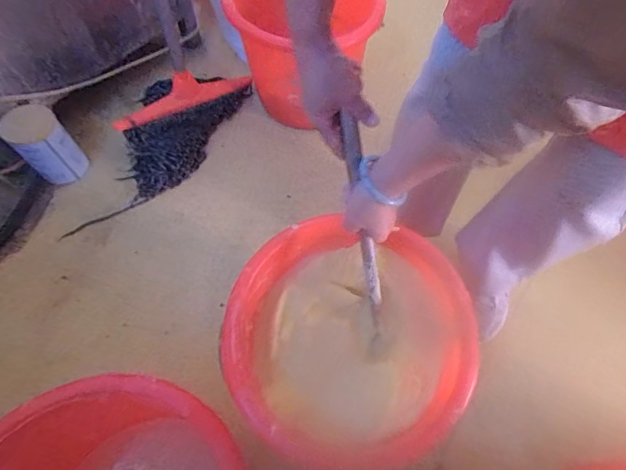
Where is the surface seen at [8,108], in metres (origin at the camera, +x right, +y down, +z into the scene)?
(-0.619, -0.263, 0.915)

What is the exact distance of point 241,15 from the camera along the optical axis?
848 mm

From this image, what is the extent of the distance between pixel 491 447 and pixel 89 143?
3.589 ft

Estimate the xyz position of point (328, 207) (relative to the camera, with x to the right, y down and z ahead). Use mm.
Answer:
(41, -65, 945)

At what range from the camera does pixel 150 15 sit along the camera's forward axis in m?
1.011

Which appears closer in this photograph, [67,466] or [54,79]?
[67,466]

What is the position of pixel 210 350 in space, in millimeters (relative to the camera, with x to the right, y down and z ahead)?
(-192, 224, 819)

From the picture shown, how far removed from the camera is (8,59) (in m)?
0.881

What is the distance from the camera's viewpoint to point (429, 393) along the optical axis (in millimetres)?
568

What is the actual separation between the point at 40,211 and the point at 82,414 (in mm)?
507

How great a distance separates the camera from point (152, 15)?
1.014 metres

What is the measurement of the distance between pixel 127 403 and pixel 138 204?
43.1 centimetres

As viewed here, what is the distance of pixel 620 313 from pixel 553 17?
1.025 meters

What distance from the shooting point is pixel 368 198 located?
1.553ft

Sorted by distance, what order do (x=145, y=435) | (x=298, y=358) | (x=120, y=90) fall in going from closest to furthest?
(x=298, y=358) → (x=145, y=435) → (x=120, y=90)

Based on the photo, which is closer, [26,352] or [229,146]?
[26,352]

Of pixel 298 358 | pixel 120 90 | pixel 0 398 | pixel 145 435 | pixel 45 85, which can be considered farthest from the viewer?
pixel 120 90

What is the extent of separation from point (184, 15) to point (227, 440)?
1008mm

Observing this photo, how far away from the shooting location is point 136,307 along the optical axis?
84.9cm

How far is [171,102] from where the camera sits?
0.949 m

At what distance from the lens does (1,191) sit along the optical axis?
949 mm

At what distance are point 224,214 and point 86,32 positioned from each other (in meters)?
0.497

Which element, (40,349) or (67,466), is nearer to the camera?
(67,466)
